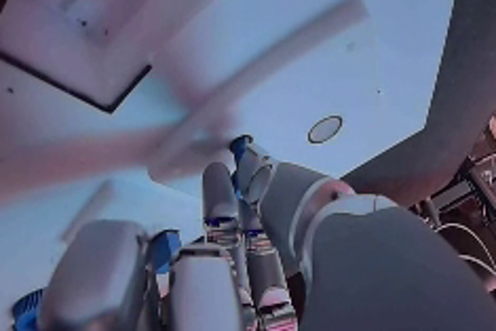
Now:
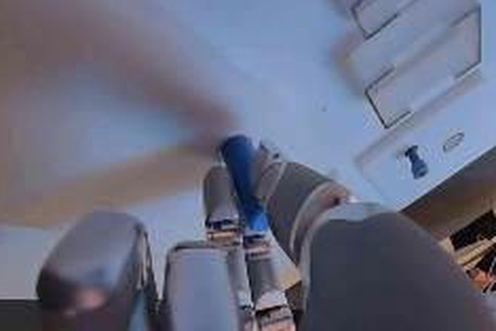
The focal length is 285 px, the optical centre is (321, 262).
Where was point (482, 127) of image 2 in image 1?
[380, 111]
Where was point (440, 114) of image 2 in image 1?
[282, 81]
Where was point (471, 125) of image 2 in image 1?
[360, 105]
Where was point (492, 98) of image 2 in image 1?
[395, 63]
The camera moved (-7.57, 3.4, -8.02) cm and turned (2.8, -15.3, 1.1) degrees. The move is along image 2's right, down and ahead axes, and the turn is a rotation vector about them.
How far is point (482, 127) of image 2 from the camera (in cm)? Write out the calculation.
Same point in image 1: (380, 111)
Lens distortion: too large to triangulate
Estimated depth ≈ 24.4 cm
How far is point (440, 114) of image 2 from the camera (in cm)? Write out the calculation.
Same point in image 1: (282, 81)
Lens distortion: too large to triangulate
Estimated depth ≈ 18.9 cm
